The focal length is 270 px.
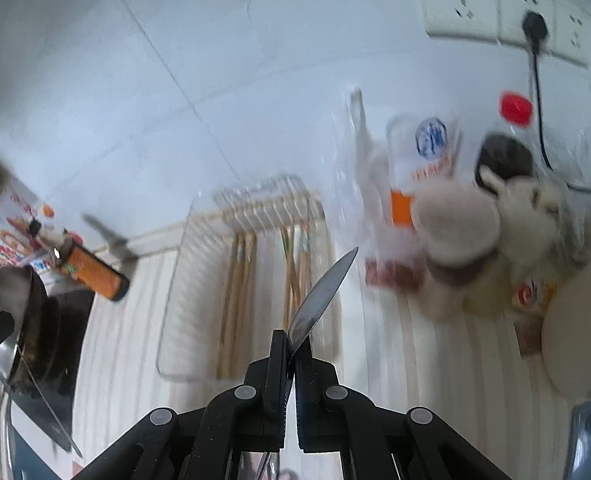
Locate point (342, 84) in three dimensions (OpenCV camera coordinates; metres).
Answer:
(0.050, -0.166, 0.253)

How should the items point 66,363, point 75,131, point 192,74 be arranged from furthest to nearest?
point 66,363 > point 75,131 > point 192,74

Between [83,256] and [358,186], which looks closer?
[358,186]

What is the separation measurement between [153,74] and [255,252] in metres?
0.295

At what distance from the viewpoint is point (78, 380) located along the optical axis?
38.3 centimetres

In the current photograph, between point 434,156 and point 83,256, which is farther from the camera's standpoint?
point 83,256

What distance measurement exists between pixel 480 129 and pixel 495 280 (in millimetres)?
193

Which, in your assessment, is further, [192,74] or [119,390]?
[119,390]

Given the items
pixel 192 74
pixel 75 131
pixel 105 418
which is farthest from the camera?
pixel 105 418

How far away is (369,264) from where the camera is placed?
345 millimetres

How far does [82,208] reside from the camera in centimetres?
39.8

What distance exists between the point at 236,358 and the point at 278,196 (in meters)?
0.237

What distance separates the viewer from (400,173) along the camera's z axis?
25.7cm

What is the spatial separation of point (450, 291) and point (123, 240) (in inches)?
22.61

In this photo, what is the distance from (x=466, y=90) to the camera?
9.15 inches

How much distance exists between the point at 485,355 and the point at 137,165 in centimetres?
51.9

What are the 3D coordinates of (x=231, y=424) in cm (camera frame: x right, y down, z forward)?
(-1.6, 4.6, 5.6)

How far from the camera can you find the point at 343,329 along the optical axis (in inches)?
12.44

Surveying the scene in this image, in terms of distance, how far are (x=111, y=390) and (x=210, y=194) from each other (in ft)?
1.292

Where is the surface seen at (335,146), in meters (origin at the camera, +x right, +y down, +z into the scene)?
(0.042, -0.100, 0.277)

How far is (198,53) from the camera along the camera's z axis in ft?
0.710

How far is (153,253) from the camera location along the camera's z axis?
0.501 metres

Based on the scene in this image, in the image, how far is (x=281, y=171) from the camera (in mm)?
363
